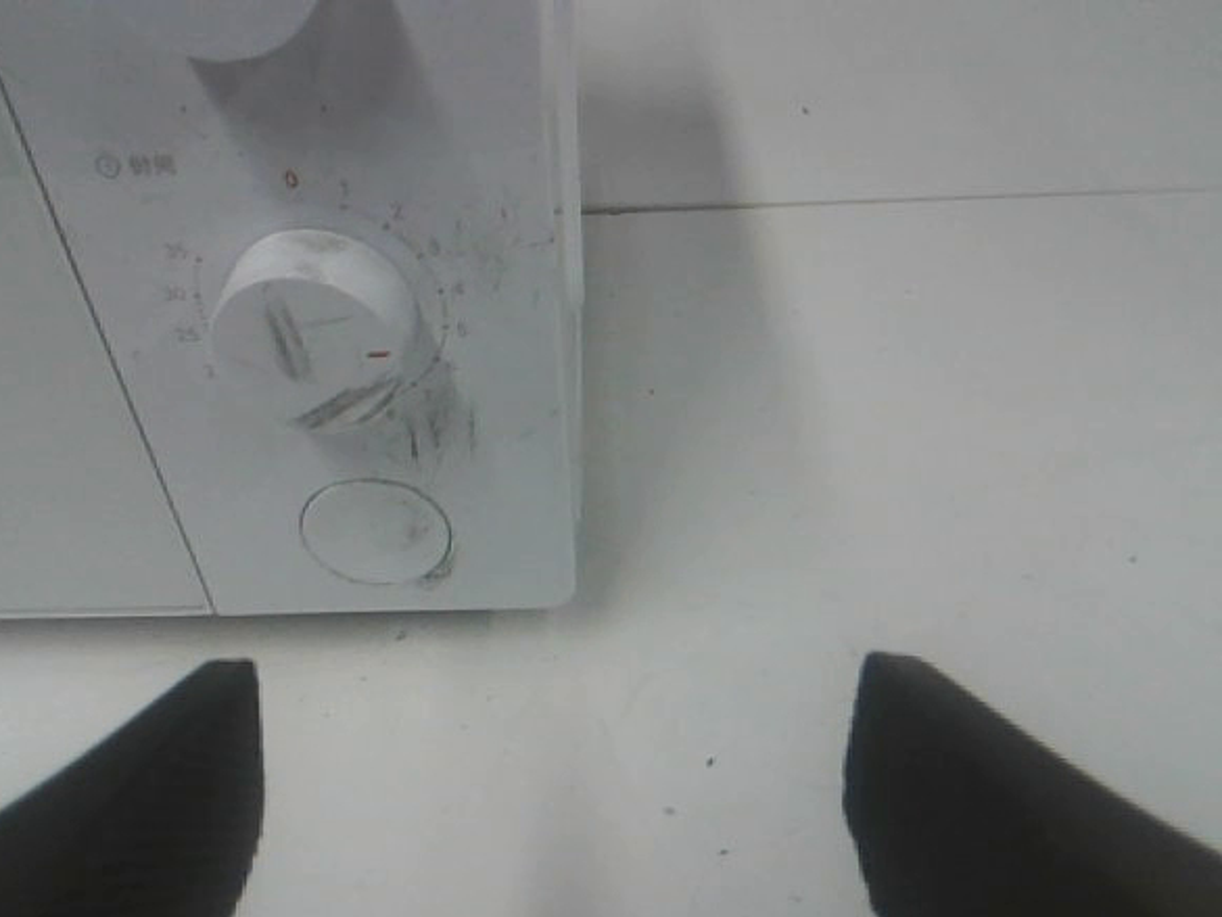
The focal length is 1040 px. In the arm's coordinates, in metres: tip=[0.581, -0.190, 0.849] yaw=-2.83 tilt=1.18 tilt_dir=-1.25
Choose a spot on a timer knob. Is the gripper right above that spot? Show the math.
Timer knob: at (314, 322)
Spot straight below the gripper: below the image
Error right in the image ≈ -0.041 m
Error up in the image ≈ 0.088 m
Image right, in the arm's axes = (cos(yaw), sin(yaw)) = (cos(-2.83), sin(-2.83)) = (-0.952, -0.307)
Image up, in the arm's axes = (-sin(yaw), cos(yaw)) = (0.307, -0.952)
Move = error right × image right + error up × image up = -0.041 × (-0.952, -0.307) + 0.088 × (0.307, -0.952) = (0.066, -0.071) m
Target = tip + move = (0.581, -0.190) + (0.066, -0.071) = (0.647, -0.261) m
Length of the move = √(0.066² + (-0.071)²) = 0.097 m
Lined up (within 0.02 m)? 0.097 ≥ 0.02, so no
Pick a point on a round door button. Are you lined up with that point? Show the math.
Round door button: at (377, 529)
Spot straight below the gripper: below the image
Error right in the image ≈ -0.040 m
Error up in the image ≈ 0.101 m
Image right, in the arm's axes = (cos(yaw), sin(yaw)) = (cos(-2.83), sin(-2.83)) = (-0.952, -0.307)
Image up, in the arm's axes = (-sin(yaw), cos(yaw)) = (0.307, -0.952)
Move = error right × image right + error up × image up = -0.040 × (-0.952, -0.307) + 0.101 × (0.307, -0.952) = (0.069, -0.084) m
Target = tip + move = (0.581, -0.190) + (0.069, -0.084) = (0.650, -0.274) m
Length of the move = √(0.069² + (-0.084)²) = 0.109 m
Lined up (within 0.02 m)? 0.109 ≥ 0.02, so no
